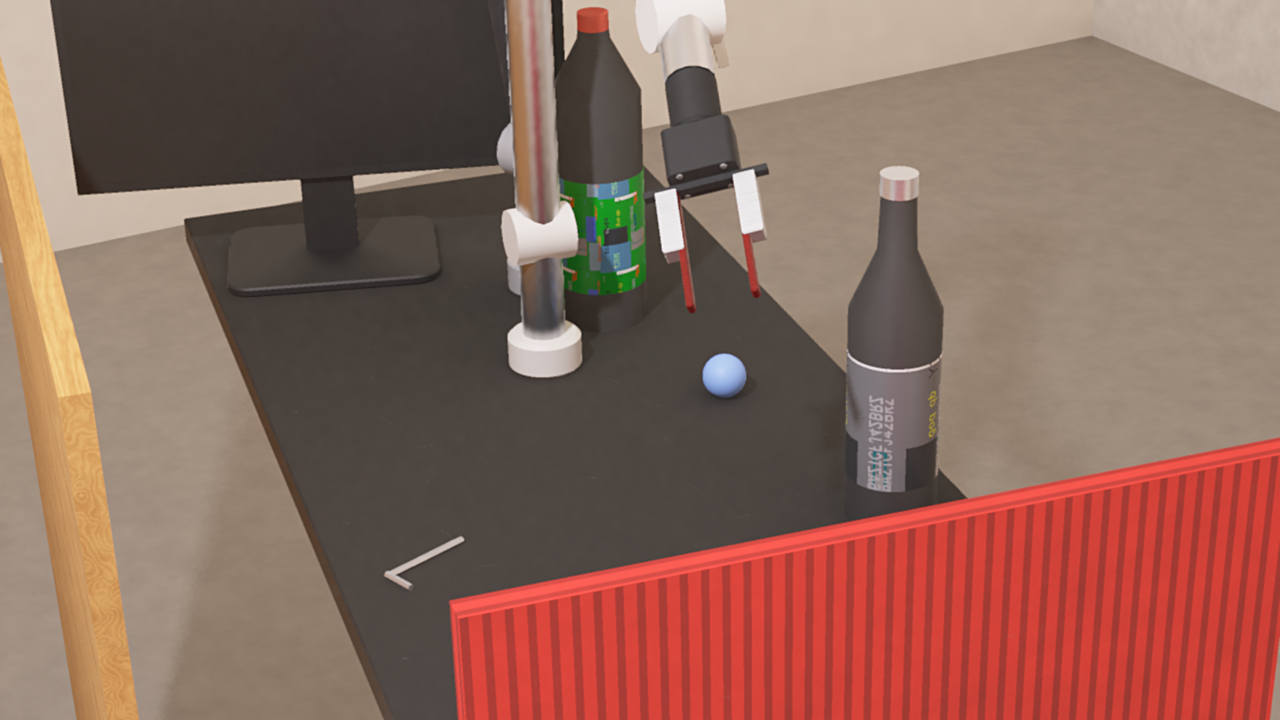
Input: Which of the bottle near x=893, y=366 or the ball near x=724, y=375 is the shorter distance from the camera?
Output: The bottle
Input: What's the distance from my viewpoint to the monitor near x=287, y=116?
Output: About 2.3 meters
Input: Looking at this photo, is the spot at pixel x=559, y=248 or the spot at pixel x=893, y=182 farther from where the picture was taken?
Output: The spot at pixel x=559, y=248
